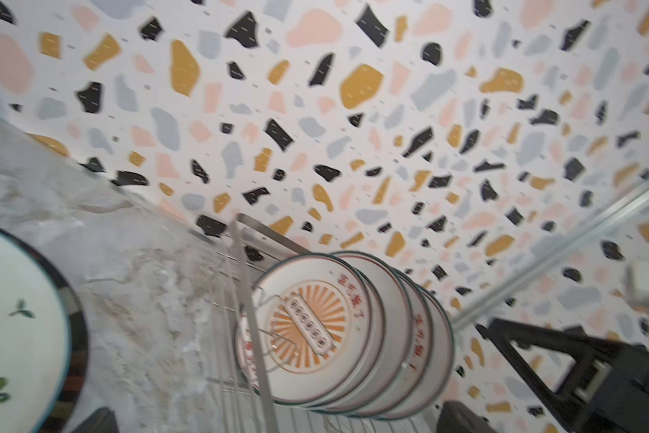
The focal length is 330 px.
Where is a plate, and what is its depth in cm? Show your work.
Position in the image: (310, 298)
Edge pixels: (303, 255), (328, 392)
Apparent size = sqrt((328 - 303)^2 + (392 - 255)^2) = 139 px
Real size: about 16.5 cm
Depth = focal length * real size / apparent size = 330 * 16.5 / 139 = 39.2 cm
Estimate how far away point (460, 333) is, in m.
0.859
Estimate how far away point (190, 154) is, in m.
0.504
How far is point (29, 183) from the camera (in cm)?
37.3
